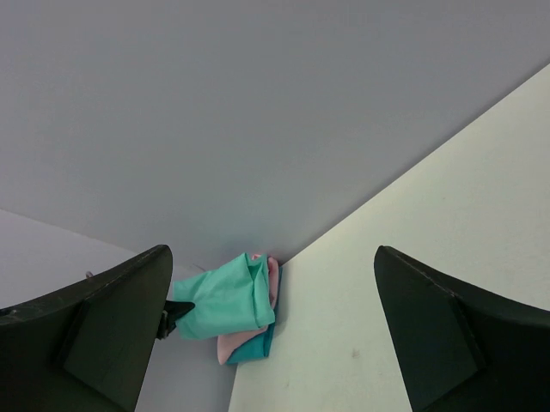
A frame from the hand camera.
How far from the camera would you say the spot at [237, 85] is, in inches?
It's 18.3 in away.
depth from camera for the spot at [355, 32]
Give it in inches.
15.1 in or so.
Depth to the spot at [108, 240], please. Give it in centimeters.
I'd say 88.8 cm.
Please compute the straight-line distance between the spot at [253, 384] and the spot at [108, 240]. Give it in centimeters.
Approximately 51.5 cm.
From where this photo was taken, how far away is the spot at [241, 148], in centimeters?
About 56.0 cm.
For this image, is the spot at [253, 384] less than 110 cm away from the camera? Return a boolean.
true
